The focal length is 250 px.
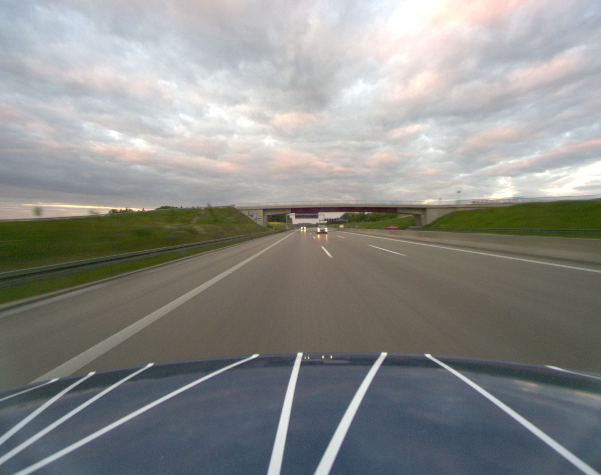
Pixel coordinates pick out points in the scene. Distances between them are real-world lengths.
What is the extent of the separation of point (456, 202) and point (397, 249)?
194 ft

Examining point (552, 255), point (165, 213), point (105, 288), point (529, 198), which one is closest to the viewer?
point (105, 288)

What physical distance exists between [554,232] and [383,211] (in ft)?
145

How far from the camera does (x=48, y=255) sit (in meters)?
9.03

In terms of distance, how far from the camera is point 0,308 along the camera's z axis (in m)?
5.33

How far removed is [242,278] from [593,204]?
4589 centimetres

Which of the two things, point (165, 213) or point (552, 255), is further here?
point (165, 213)

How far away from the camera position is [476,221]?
1915 inches

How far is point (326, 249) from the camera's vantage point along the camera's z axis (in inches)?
663

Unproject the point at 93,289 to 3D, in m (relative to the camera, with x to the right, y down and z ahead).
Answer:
(-5.83, 1.44, 7.05)

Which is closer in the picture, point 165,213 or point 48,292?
point 48,292

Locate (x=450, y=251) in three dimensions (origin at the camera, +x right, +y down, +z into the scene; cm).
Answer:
(840, 76, 1401)

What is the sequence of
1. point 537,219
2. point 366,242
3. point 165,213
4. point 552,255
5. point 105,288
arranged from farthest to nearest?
point 165,213 > point 537,219 > point 366,242 > point 552,255 > point 105,288

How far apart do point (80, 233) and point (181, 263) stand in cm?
458

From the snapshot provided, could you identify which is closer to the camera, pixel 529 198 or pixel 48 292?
pixel 48 292

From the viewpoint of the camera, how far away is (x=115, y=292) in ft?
22.2

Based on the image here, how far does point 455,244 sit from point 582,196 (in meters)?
41.5

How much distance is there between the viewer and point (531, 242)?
10.7 meters

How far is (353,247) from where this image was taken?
18084 millimetres

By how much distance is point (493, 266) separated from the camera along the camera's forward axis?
919 centimetres

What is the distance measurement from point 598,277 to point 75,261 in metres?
17.2

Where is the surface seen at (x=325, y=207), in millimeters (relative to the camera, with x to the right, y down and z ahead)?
(6759, -8267, 68070)

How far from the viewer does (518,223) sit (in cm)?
3840
